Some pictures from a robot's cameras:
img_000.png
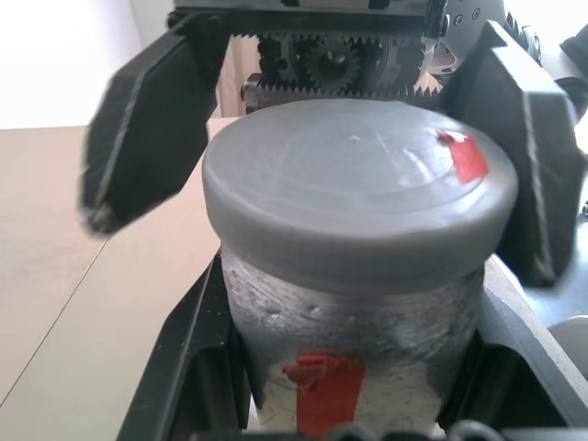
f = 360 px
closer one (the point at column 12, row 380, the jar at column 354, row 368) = the jar at column 354, row 368
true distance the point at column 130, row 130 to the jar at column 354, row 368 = 5.4cm
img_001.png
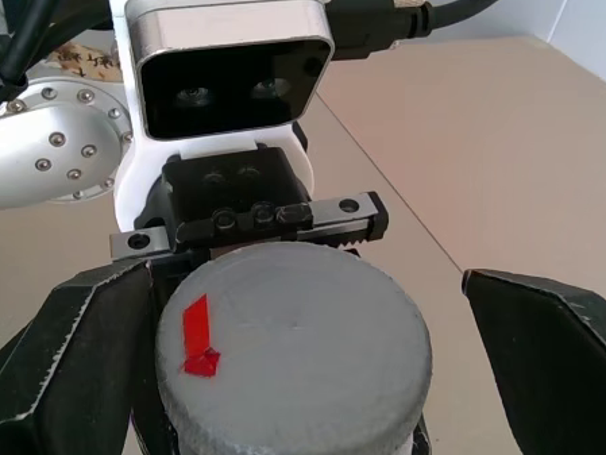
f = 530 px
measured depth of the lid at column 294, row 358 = 8.5cm
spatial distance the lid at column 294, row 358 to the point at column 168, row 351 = 2.1cm
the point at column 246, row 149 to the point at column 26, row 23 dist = 6.6cm
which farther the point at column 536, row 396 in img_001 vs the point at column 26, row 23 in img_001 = the point at column 26, row 23 in img_001
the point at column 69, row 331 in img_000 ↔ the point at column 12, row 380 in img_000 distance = 4.5cm
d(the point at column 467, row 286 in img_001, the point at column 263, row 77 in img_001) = 6.1cm
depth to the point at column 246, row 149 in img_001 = 15.5cm
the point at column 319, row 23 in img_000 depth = 9.2cm
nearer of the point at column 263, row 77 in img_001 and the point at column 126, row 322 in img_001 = the point at column 126, row 322 in img_001
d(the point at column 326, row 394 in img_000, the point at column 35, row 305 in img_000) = 33.4cm
